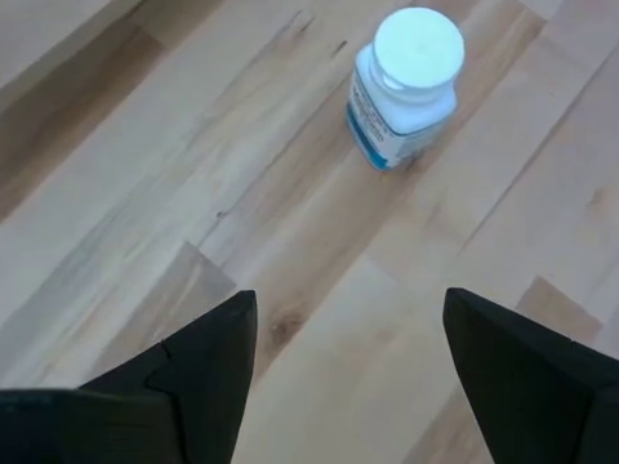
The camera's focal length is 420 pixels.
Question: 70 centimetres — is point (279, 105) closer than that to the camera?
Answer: Yes

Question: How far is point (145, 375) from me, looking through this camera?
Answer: 6.3 centimetres

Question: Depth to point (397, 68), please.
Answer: 17.5 centimetres

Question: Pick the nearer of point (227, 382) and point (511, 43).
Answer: Point (227, 382)

